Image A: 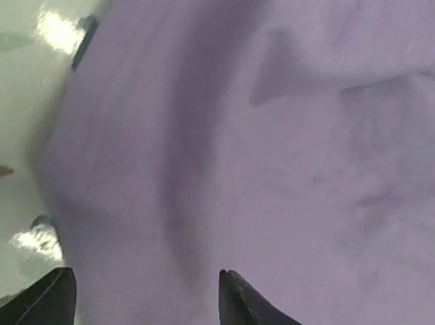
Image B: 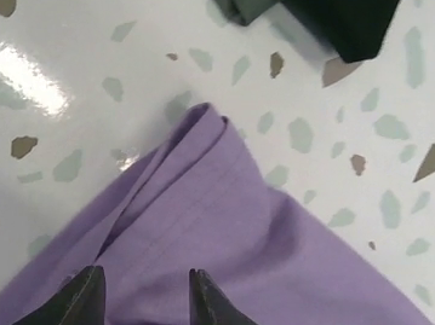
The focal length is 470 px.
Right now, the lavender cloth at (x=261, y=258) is 3.5 inches from the gripper tips.
